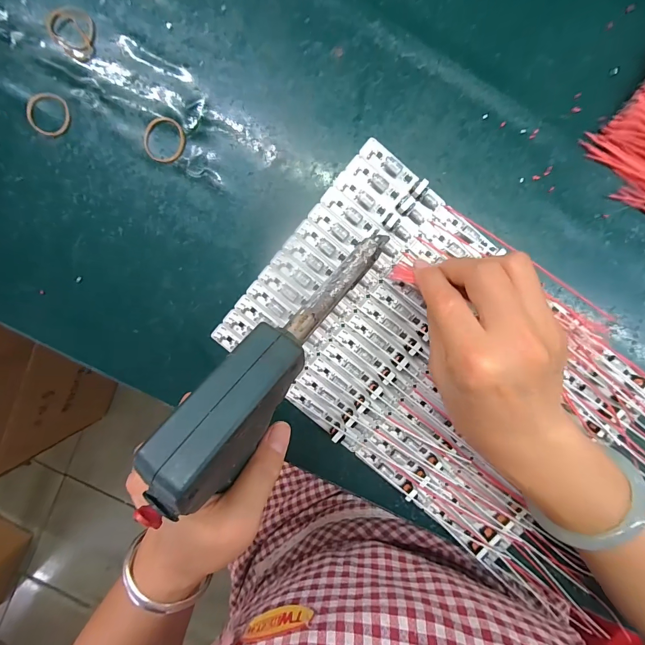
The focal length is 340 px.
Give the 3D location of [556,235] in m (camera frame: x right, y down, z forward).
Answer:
(0.178, -0.066, 0.259)

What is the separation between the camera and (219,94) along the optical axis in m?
0.25

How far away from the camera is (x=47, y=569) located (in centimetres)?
124.5

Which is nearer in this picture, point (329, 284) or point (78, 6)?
point (329, 284)

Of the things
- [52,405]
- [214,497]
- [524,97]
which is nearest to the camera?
[214,497]

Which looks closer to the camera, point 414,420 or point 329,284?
point 329,284

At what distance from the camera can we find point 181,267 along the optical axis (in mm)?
268

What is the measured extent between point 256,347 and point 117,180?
20.5cm

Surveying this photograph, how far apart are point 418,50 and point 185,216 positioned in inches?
8.15

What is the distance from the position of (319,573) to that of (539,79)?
38.1 cm

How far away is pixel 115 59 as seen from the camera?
249 mm

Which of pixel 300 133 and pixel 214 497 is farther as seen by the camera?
pixel 300 133

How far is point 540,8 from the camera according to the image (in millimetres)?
236

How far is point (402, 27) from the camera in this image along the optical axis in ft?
0.79

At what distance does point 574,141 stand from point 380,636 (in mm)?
343

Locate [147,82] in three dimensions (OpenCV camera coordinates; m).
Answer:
(-0.128, -0.175, 0.249)

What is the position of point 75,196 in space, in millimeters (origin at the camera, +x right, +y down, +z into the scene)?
(-189, -97, 261)

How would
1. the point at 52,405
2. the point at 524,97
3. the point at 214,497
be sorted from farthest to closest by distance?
the point at 52,405 → the point at 524,97 → the point at 214,497

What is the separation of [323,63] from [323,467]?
30.9 centimetres

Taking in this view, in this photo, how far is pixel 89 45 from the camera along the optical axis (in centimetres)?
24.9

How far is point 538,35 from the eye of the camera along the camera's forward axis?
0.24 metres

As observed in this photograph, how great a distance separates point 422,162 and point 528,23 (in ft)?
0.38

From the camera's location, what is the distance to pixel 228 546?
178 millimetres
